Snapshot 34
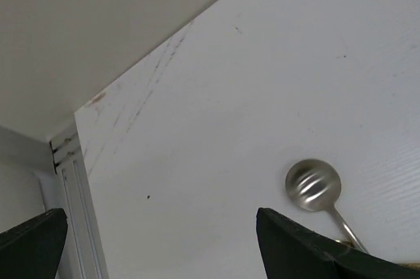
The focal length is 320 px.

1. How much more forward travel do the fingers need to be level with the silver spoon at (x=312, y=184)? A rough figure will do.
11 centimetres
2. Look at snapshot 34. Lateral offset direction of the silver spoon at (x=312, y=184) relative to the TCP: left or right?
right
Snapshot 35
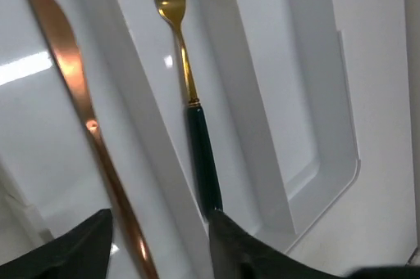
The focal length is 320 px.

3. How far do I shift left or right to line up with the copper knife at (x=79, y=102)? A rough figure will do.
4 centimetres left
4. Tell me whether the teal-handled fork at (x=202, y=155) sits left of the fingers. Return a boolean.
false
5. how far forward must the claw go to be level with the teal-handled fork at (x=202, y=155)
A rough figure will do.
7 centimetres
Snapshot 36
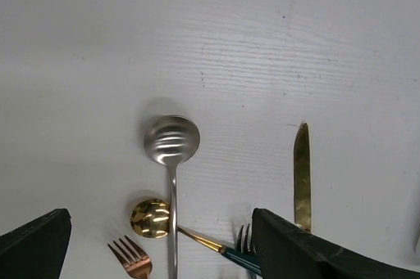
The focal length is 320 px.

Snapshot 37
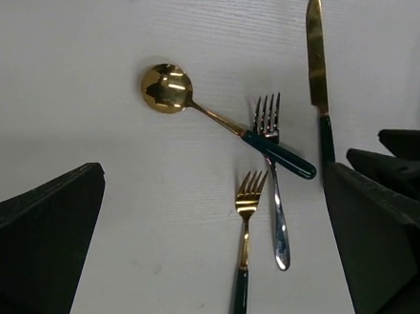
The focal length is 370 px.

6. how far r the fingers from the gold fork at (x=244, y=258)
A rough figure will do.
25 centimetres
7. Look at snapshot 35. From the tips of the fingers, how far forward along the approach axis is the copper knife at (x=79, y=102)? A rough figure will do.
5 centimetres
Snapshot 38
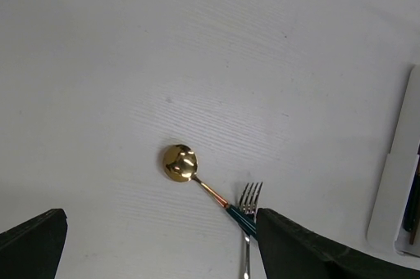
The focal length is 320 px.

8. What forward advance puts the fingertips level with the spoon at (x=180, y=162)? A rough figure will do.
16 centimetres
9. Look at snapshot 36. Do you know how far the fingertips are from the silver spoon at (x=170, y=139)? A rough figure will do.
13 centimetres
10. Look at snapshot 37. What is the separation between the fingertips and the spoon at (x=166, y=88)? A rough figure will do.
16 centimetres
